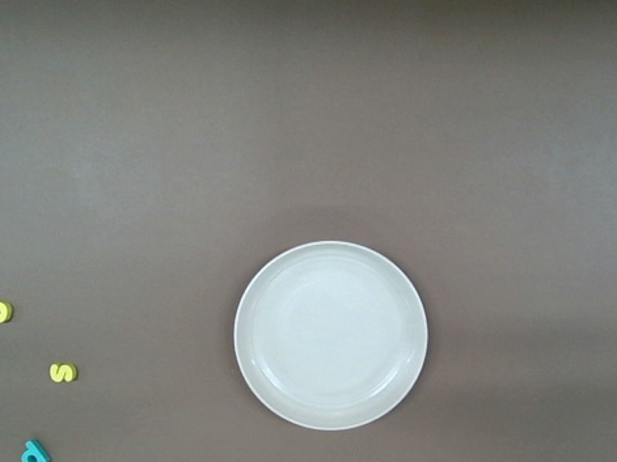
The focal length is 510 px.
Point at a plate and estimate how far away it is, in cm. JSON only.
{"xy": [330, 333], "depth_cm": 53.7}
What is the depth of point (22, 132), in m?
0.517
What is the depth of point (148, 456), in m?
0.566
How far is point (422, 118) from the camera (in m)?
0.513
